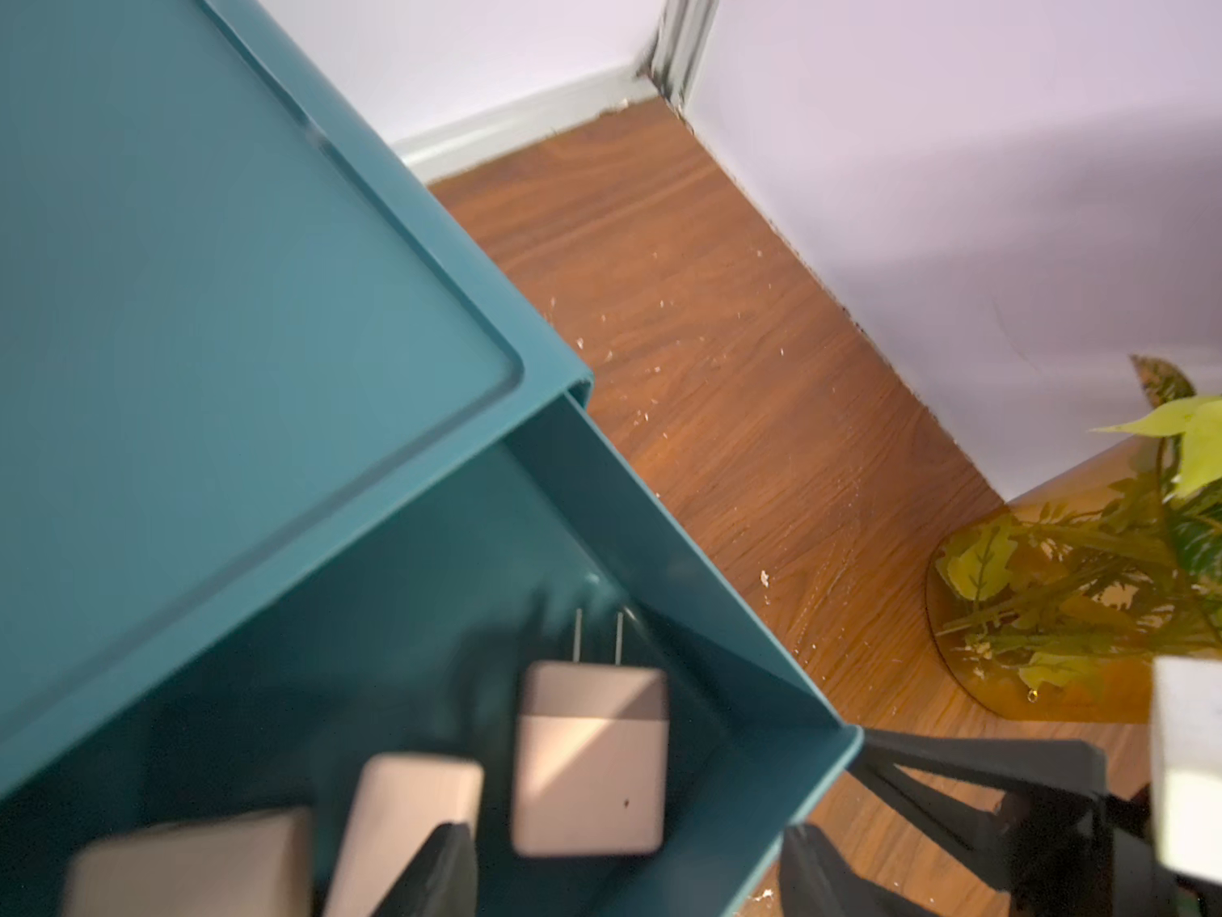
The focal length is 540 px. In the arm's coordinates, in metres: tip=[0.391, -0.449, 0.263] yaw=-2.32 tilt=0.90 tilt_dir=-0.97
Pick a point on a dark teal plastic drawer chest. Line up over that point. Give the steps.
Dark teal plastic drawer chest: at (250, 493)
Going straight down, the gripper lands at: (588, 797)
Error right in the image ≈ -0.073 m
Error up in the image ≈ 0.051 m
Image right, in the arm's axes = (cos(yaw), sin(yaw)) = (cos(-2.32), sin(-2.32)) = (-0.681, -0.732)
Image up, in the arm's axes = (-sin(yaw), cos(yaw)) = (0.732, -0.681)
Move = error right × image right + error up × image up = -0.073 × (-0.681, -0.732) + 0.051 × (0.732, -0.681) = (0.087, 0.019) m
New position = tip + move = (0.391, -0.449) + (0.087, 0.019) = (0.478, -0.430) m
Distance to move = √(0.087² + 0.019²) = 0.089 m
Already lined up (within 0.02 m)? 0.089 ≥ 0.02, so no
